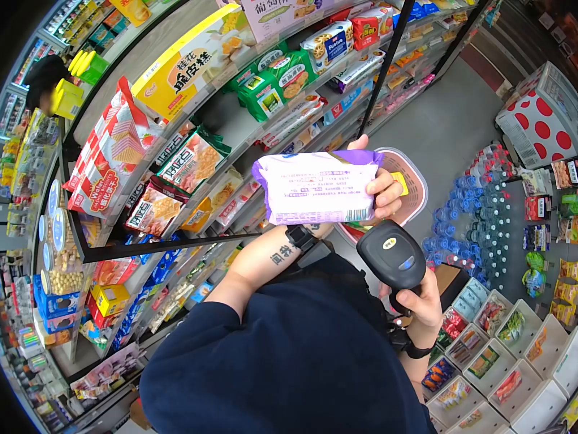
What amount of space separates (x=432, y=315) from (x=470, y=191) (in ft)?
4.664

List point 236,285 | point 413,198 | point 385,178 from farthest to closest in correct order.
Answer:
point 413,198 → point 236,285 → point 385,178

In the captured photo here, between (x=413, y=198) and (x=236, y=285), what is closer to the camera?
(x=236, y=285)

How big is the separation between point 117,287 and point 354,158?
0.764 meters

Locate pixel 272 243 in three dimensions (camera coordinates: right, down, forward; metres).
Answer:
(-0.031, 0.049, 0.410)

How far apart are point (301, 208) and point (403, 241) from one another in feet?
0.475

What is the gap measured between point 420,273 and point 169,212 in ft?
1.731

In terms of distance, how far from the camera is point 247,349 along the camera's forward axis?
20.1cm

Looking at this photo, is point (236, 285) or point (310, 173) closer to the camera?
point (310, 173)

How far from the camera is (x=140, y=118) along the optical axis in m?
0.291

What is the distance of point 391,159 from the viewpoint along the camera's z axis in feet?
2.890

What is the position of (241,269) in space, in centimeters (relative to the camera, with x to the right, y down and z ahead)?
(-9.1, 9.8, 40.7)

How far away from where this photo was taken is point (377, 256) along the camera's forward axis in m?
0.259

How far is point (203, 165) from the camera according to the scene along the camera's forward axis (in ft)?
1.542

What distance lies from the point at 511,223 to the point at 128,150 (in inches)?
80.72

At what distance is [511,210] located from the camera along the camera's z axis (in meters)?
1.006

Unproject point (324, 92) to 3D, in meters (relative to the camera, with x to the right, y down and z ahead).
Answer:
(0.111, -0.423, 0.660)

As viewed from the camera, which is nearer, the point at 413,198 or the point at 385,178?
the point at 385,178

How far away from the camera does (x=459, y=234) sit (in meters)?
1.397

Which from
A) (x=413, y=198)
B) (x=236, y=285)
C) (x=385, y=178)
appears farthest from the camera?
(x=413, y=198)

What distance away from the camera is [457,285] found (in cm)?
98.7

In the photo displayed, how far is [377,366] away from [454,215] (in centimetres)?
144.2

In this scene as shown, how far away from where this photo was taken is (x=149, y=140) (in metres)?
0.335
